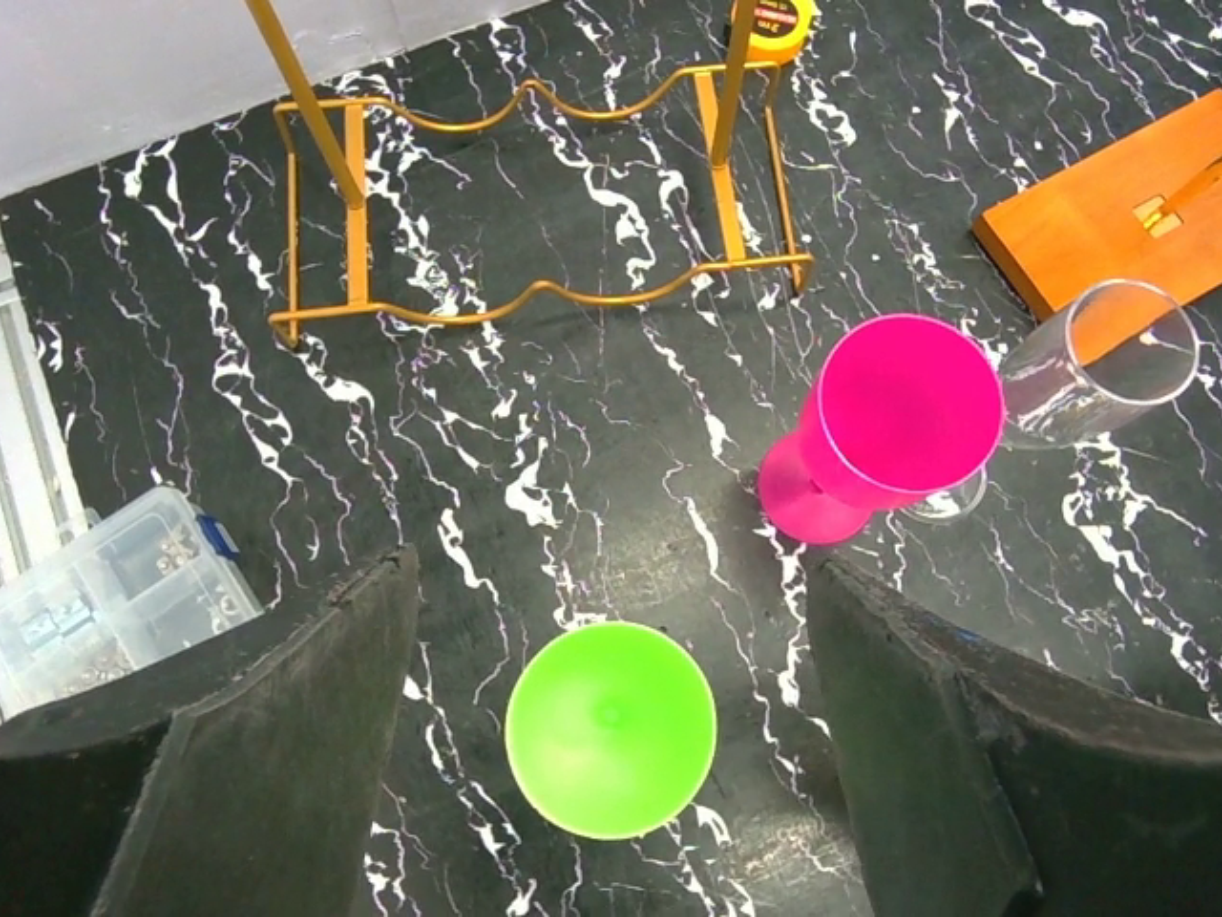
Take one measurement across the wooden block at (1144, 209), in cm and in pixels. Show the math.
True size: about 12.0 cm
Opposite edges: (1111, 146), (1193, 300)
Size in pixels = sqrt((1193 - 1111)^2 + (300 - 146)^2) = 174 px
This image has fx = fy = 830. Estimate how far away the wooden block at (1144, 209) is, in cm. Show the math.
Depth = focal length * true size / size in pixels = 830 * 12.0 / 174 = 57.2 cm
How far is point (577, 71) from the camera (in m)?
0.599
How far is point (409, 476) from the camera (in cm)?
52.0
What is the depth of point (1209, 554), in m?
0.514
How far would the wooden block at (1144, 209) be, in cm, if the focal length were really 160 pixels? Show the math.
Depth = focal length * true size / size in pixels = 160 * 12.0 / 174 = 11.0 cm
